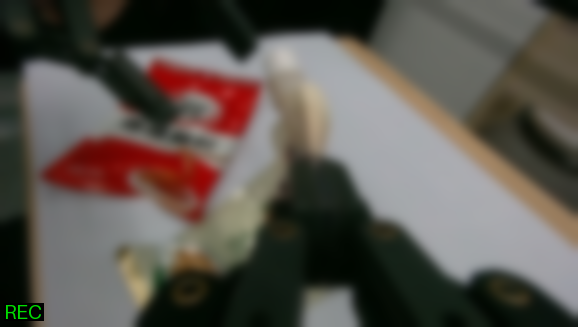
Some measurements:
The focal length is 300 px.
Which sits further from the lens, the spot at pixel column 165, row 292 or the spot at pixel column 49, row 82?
the spot at pixel column 49, row 82

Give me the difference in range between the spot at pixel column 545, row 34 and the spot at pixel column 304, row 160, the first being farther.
around 97.0 centimeters

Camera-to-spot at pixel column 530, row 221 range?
around 35.6 centimeters

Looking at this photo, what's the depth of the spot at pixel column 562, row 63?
around 108.3 centimeters

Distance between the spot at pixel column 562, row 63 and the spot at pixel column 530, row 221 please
around 111.2 centimeters

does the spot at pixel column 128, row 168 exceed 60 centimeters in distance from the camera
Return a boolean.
false

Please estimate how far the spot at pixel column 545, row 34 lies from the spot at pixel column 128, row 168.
around 145.0 centimeters

